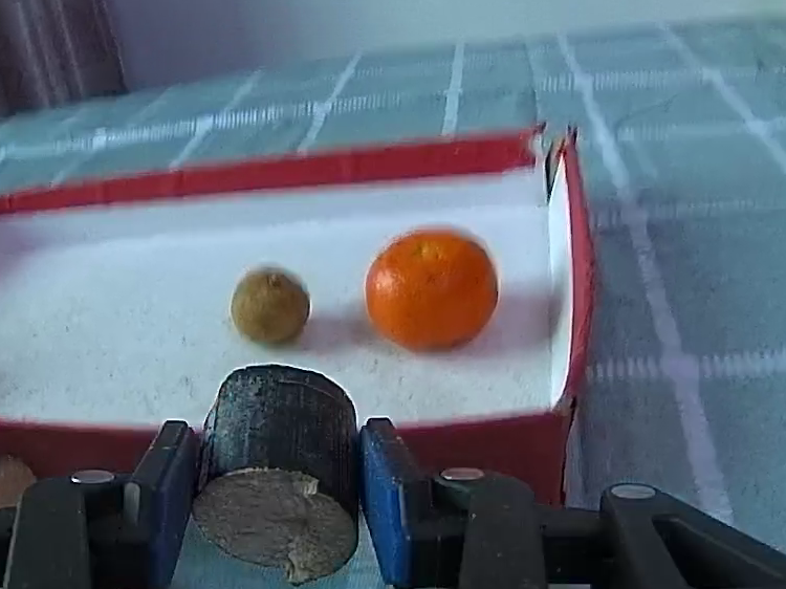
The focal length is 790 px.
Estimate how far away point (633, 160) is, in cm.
36.2
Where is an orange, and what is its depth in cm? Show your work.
Location: (432, 288)
Edges: (365, 294), (496, 285)
Size in pixels = √((496 - 365)² + (294 - 285)²) = 131 px
True size ≈ 4.3 cm
Depth = focal length · true size / size in pixels = 790 · 4.3 / 131 = 25.9 cm
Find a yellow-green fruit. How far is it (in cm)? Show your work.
Location: (269, 303)
Edges: (235, 289), (305, 324)
Size in pixels = √((305 - 235)² + (324 - 289)²) = 78 px
True size ≈ 2.8 cm
Depth = focal length · true size / size in pixels = 790 · 2.8 / 78 = 28.4 cm
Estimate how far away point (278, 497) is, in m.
0.120
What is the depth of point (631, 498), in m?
0.085
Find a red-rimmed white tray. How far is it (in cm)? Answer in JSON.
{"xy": [71, 307], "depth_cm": 34.6}
